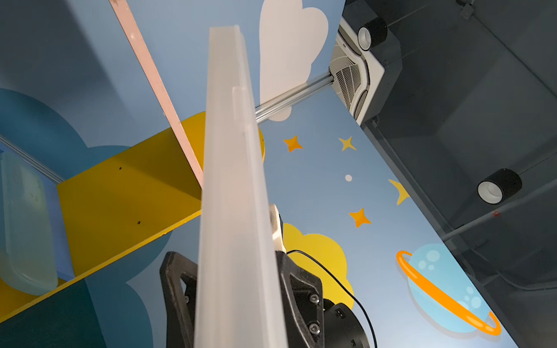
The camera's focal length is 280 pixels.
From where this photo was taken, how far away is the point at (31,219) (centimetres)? 36.2 centimetres
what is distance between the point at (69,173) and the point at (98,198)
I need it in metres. 0.313 metres
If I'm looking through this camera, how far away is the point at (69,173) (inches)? 27.9 inches
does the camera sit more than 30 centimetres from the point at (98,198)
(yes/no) Yes
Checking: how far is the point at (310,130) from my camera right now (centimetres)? 96.7 centimetres
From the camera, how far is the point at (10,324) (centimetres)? 40.9 centimetres
